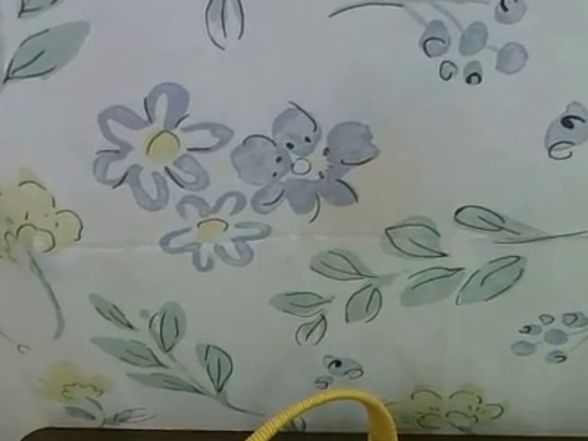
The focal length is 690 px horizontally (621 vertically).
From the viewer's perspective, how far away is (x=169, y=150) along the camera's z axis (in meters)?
0.561

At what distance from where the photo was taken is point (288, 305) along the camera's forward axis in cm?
66.2

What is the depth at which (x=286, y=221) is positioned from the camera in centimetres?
60.3

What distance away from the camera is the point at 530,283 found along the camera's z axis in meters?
0.613

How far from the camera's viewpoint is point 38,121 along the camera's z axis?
55.8 centimetres

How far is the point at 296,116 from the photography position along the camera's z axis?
0.546 m

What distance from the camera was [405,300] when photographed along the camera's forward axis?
0.640 m

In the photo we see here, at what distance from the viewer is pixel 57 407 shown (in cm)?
80.1

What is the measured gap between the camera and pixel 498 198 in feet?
1.849
